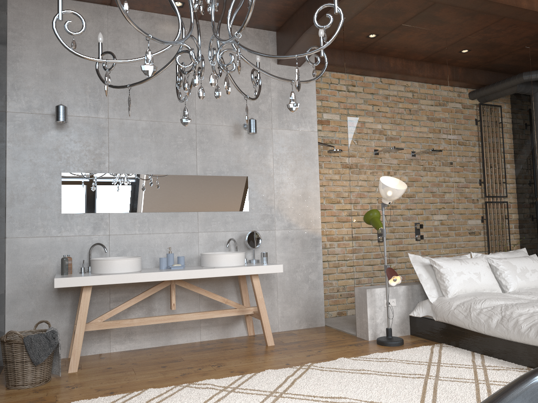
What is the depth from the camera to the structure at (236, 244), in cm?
479.2
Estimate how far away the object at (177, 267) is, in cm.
437.4
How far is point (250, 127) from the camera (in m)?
4.929
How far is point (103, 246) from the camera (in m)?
4.186
